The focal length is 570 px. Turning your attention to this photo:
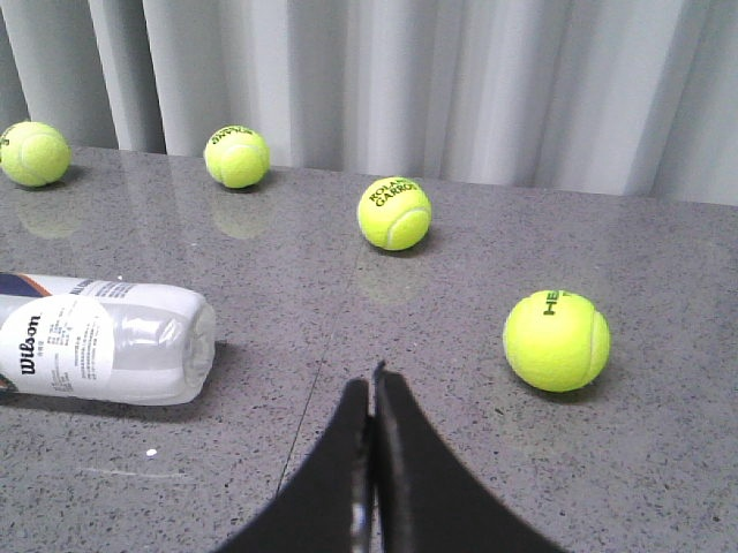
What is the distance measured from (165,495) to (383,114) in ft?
1.55

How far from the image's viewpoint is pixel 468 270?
50.8 centimetres

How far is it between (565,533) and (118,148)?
28.13 inches

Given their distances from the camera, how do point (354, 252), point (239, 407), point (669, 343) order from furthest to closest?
1. point (354, 252)
2. point (669, 343)
3. point (239, 407)

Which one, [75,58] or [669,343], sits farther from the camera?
[75,58]

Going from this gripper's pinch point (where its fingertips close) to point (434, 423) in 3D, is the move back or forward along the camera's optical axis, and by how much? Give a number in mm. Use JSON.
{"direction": "forward", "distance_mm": 240}

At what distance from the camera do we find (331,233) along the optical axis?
21.92 inches

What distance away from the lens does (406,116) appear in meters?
0.65

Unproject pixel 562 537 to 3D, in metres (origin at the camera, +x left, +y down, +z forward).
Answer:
(-0.102, 0.142, 0.296)

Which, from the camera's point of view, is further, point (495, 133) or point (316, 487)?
point (495, 133)

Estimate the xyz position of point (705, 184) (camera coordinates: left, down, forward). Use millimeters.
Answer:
(-390, -90, 657)

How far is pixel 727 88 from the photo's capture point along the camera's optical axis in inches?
23.72

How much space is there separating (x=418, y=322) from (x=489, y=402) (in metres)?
0.09

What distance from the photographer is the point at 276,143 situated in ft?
2.27

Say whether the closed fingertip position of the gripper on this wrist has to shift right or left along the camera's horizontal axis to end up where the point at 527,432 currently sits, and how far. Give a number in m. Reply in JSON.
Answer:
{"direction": "right", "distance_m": 0.097}

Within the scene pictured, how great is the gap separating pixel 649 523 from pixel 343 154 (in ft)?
1.73

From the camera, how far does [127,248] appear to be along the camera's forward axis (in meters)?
0.53

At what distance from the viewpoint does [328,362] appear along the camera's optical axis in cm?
40.2

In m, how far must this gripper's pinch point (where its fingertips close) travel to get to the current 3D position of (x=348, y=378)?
0.28

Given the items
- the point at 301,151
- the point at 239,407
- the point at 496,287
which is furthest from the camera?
the point at 301,151

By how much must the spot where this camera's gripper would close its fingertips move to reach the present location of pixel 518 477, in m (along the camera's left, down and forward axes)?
(-0.084, 0.090, 0.210)

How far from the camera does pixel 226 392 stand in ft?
1.23

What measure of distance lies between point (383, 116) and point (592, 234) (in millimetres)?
263

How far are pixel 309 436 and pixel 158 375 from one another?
0.316 feet

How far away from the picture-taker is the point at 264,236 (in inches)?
21.62

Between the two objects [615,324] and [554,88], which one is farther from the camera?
[554,88]

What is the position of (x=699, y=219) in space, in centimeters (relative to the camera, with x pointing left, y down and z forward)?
(-35.3, -4.6, 60.5)
